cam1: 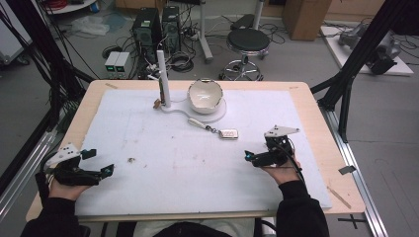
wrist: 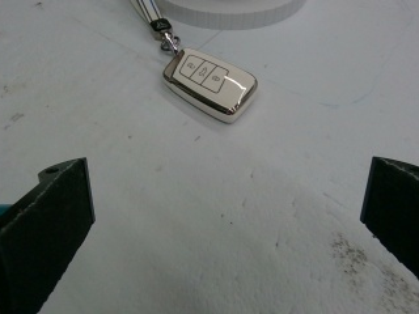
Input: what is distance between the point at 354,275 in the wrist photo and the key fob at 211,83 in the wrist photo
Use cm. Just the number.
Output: 13.7
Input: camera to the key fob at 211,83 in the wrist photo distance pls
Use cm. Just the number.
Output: 19.1
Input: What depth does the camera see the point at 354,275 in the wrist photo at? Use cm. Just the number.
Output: 14.3
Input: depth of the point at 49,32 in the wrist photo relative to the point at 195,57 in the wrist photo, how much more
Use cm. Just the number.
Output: 3.8
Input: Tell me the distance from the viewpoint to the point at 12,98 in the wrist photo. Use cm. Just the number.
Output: 19.9
